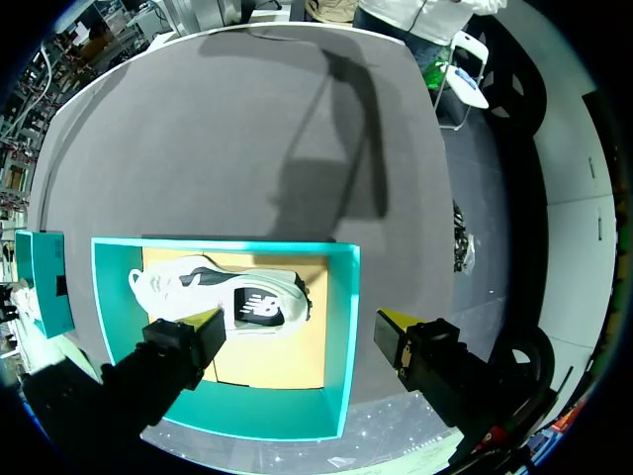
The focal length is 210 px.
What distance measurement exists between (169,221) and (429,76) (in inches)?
78.54

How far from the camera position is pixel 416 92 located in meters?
0.384

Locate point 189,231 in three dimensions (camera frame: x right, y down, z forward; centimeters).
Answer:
(-21.3, -1.0, 32.8)

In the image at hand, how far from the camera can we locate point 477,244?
4.178ft

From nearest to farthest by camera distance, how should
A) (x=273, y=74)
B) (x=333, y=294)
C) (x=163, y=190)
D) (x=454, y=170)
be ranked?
1. (x=333, y=294)
2. (x=163, y=190)
3. (x=273, y=74)
4. (x=454, y=170)

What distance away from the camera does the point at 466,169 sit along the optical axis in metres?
1.290

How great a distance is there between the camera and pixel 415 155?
0.374 m

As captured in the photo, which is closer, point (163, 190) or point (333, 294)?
point (333, 294)

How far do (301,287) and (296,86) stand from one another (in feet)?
1.300

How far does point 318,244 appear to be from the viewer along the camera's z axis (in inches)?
8.16

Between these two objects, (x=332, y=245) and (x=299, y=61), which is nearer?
(x=332, y=245)

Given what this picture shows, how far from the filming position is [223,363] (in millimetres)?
317

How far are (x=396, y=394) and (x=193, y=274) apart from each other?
0.487 meters

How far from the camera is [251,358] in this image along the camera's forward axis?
1.063 ft

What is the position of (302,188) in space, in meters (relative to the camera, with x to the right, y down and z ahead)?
(-0.013, -0.082, 0.349)

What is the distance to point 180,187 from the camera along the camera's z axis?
1.077 feet

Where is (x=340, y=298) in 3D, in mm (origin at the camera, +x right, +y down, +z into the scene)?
(39, 78, 256)

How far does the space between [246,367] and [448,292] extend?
44.0 centimetres

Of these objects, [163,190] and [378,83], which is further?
[378,83]

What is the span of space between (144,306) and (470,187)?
1.945 meters

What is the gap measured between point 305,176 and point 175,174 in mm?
249

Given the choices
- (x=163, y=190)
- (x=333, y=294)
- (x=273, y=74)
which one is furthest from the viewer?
(x=273, y=74)

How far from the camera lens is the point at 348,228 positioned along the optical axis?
355 mm
